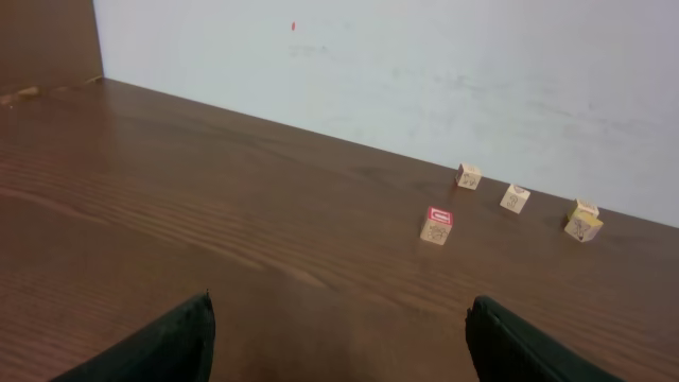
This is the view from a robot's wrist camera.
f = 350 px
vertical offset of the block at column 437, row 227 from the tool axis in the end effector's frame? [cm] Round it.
14 cm down
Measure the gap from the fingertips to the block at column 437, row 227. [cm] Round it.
33 cm
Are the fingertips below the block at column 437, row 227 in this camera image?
yes
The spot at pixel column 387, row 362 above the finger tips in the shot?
no
